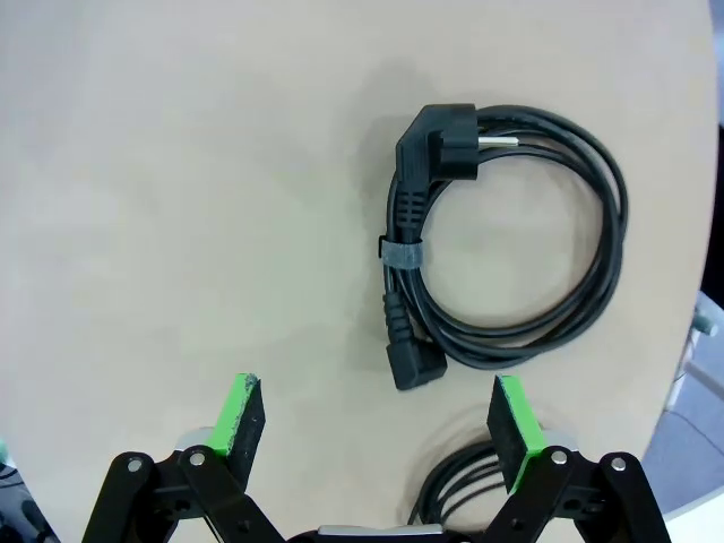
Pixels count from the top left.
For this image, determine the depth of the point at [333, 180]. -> about 20.9 centimetres
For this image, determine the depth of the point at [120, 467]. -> about 8.2 centimetres
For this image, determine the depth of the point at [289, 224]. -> about 21.4 centimetres
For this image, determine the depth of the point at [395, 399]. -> about 25.1 centimetres
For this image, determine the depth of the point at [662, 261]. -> about 23.7 centimetres
